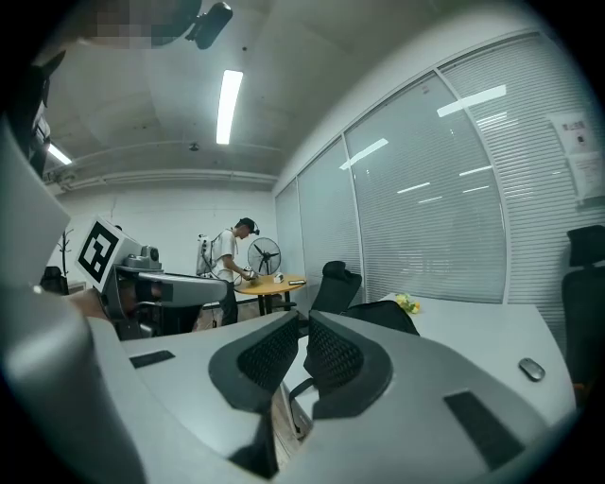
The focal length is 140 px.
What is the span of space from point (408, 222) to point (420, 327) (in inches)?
27.60

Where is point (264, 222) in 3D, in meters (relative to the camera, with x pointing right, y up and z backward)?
(-0.882, 0.401, -3.125)

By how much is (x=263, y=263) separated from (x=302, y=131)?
248.5cm

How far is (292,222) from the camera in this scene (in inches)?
97.66

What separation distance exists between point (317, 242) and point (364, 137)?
4.330 feet

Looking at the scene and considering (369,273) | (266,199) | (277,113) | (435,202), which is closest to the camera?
(435,202)

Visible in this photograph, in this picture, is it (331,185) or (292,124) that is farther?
(292,124)

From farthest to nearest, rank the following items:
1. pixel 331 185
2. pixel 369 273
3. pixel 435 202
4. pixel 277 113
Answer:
1. pixel 277 113
2. pixel 331 185
3. pixel 369 273
4. pixel 435 202

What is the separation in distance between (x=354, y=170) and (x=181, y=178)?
303.2 centimetres

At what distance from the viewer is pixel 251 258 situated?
2.762m

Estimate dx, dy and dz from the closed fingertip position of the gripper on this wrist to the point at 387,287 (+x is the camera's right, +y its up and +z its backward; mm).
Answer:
(702, -342, -953)

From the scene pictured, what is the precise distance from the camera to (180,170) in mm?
1990

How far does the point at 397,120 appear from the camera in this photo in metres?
0.824

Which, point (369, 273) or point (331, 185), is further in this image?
point (331, 185)

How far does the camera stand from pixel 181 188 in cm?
244.3

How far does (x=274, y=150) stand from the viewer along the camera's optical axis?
2.750 m

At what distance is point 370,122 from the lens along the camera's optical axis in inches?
41.04

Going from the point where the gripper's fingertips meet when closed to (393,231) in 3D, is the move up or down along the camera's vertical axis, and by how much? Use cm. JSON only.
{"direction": "up", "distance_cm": 12.6}

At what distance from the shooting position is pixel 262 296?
1898 mm

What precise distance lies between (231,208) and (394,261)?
3.079 meters

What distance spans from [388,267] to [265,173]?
3.130 metres

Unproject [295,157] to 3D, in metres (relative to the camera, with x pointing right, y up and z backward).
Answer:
(-0.139, 1.420, -2.239)

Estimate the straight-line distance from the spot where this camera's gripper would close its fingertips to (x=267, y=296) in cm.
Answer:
170.4

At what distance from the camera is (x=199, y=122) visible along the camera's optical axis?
5.290 feet

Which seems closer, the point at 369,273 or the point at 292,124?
the point at 369,273

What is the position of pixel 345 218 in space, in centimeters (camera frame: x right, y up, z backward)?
(43.4, 22.4, -143.7)

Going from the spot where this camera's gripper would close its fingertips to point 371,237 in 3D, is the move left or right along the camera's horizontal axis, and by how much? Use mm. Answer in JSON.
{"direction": "right", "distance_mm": 600}
